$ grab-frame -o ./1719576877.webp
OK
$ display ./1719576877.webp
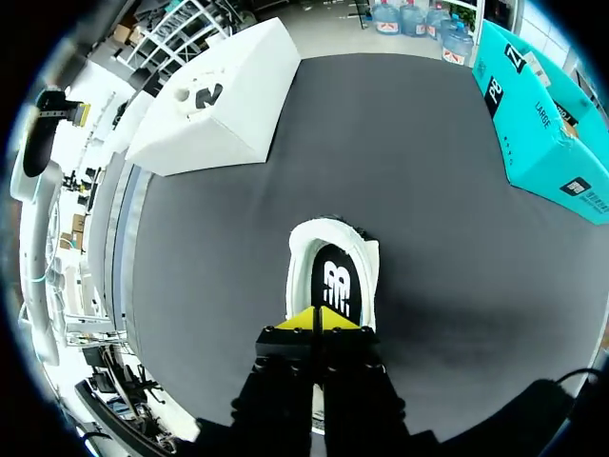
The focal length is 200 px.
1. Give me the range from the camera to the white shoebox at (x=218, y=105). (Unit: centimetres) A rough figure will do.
Approx. 18cm
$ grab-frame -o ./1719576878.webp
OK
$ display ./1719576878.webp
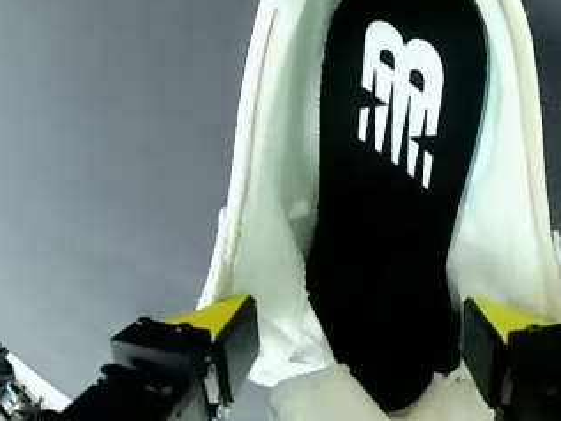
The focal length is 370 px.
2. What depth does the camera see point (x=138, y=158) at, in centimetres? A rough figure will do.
Approx. 21cm
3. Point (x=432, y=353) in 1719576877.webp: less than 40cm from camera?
Yes
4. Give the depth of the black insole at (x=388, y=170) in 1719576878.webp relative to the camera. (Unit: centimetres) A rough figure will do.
Approx. 13cm
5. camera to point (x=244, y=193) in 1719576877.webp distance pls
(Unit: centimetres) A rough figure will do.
Approx. 31cm
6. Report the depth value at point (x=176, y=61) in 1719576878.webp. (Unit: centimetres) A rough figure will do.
Approx. 18cm
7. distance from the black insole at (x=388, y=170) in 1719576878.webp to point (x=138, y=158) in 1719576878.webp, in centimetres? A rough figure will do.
Approx. 15cm
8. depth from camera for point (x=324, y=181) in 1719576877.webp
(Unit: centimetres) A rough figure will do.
Approx. 27cm
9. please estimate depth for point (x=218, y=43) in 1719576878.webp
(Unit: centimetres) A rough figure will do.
Approx. 17cm
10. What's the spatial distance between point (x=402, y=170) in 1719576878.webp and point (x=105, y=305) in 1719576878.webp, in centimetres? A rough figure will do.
Approx. 28cm
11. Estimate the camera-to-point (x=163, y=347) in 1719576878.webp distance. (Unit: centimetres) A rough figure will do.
Approx. 8cm
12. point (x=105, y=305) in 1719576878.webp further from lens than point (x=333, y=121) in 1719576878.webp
Yes
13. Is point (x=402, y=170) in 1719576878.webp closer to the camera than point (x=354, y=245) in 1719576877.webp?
Yes
